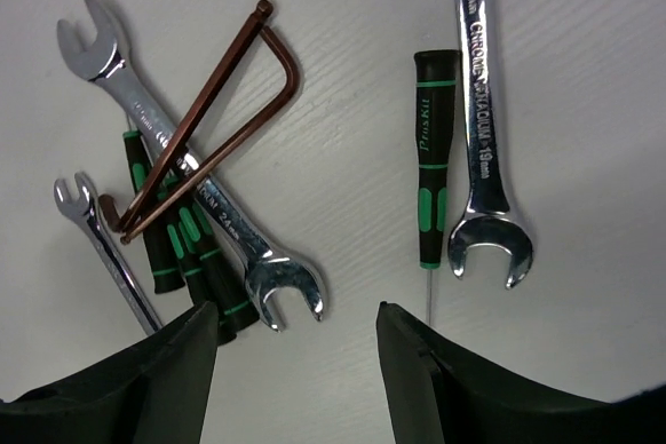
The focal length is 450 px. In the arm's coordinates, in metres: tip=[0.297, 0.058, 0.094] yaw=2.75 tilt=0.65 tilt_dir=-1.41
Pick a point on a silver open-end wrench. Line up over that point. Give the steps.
Silver open-end wrench: at (191, 166)
Spot straight below the gripper: (365, 238)
Gap right in the picture ≈ -0.097 m
Gap up in the picture ≈ 0.033 m
Picture right, in the arm's axes = (cos(yaw), sin(yaw)) = (cos(2.75), sin(2.75)) = (-0.924, 0.382)
Picture up, in the arm's axes = (-sin(yaw), cos(yaw)) = (-0.382, -0.924)
Move = gap right * picture right + gap up * picture up = -0.097 * (-0.924, 0.382) + 0.033 * (-0.382, -0.924) = (0.077, -0.068) m
Target = tip + move = (0.297, 0.058) + (0.077, -0.068) = (0.374, -0.010) m
Distance to move = sqrt(0.077^2 + (-0.068)^2) = 0.103 m
Already lined up (within 0.02 m)? 0.103 >= 0.02, so no
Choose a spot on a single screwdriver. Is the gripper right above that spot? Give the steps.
Single screwdriver: at (431, 149)
Spot straight below the gripper: (365, 238)
Gap right in the picture ≈ 0.031 m
Gap up in the picture ≈ 0.046 m
Picture right, in the arm's axes = (cos(yaw), sin(yaw)) = (cos(2.75), sin(2.75)) = (-0.924, 0.382)
Picture up, in the arm's axes = (-sin(yaw), cos(yaw)) = (-0.382, -0.924)
Move = gap right * picture right + gap up * picture up = 0.031 * (-0.924, 0.382) + 0.046 * (-0.382, -0.924) = (-0.046, -0.031) m
Target = tip + move = (0.297, 0.058) + (-0.046, -0.031) = (0.251, 0.027) m
Distance to move = sqrt((-0.046)^2 + (-0.031)^2) = 0.055 m
Lined up (within 0.02 m)? 0.055 >= 0.02, so no
